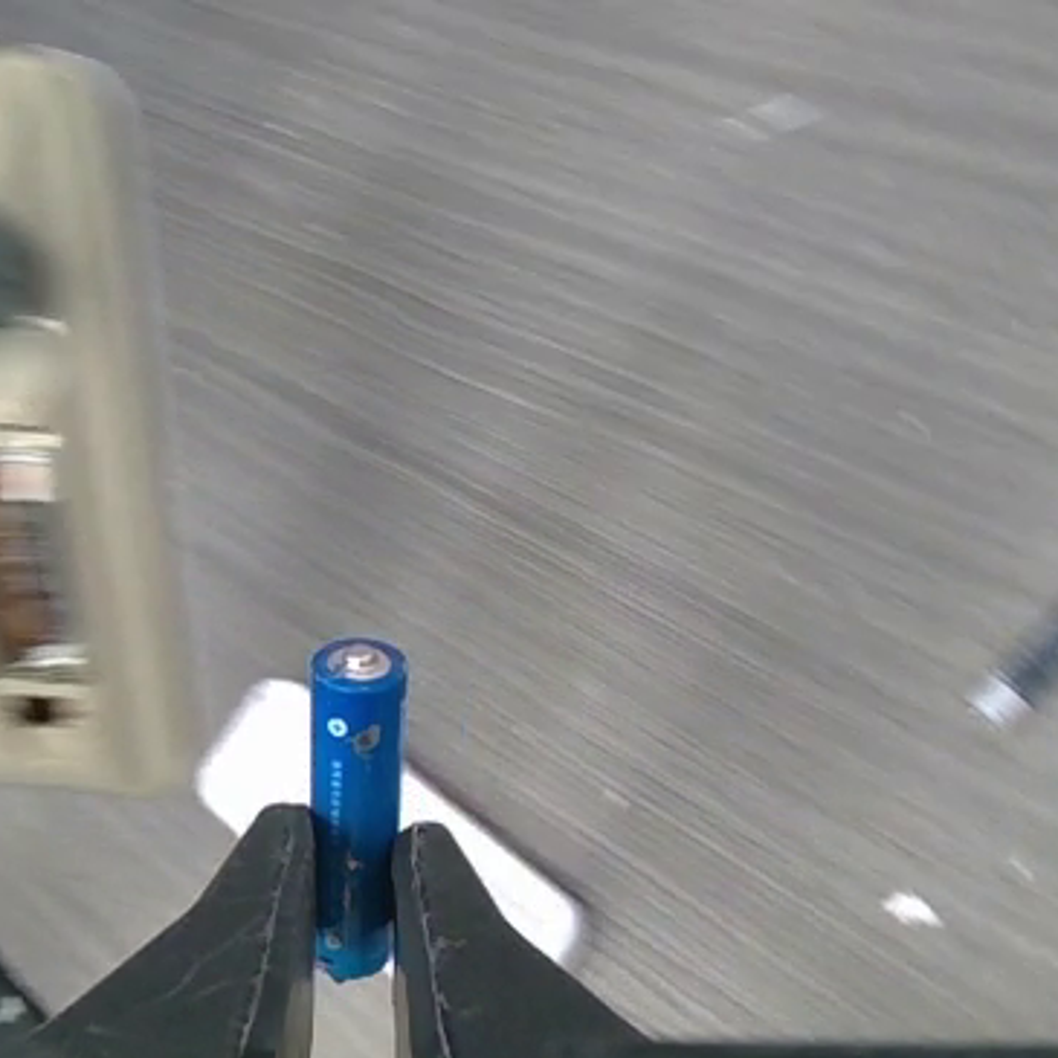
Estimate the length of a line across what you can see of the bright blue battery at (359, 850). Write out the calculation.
Physical size ~ 3.9 cm
Edges: (359, 639), (359, 978)
Size in pixels = 978 - 639 = 339 px
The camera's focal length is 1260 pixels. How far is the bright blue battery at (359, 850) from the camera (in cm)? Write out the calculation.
Depth = focal length * physical size / size in pixels = 1260 * 3.9 / 339 = 14.5 cm
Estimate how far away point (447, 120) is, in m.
0.45
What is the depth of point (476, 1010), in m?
0.09
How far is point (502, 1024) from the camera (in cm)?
8.2
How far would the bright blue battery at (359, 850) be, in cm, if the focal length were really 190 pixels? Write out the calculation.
Depth = focal length * physical size / size in pixels = 190 * 3.9 / 339 = 2.2 cm
